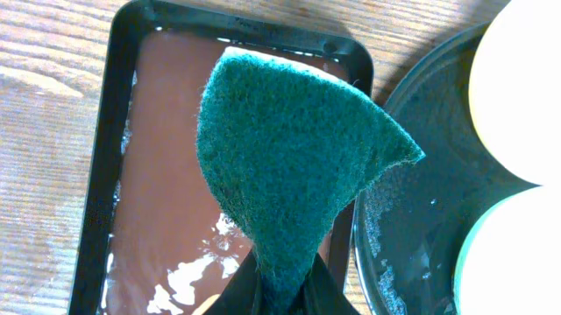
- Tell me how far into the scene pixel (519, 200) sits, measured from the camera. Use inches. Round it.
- ~10 in
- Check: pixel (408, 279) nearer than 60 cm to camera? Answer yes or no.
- yes
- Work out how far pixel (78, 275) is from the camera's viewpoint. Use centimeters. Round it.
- ~19 cm
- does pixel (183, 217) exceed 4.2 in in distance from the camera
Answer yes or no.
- yes
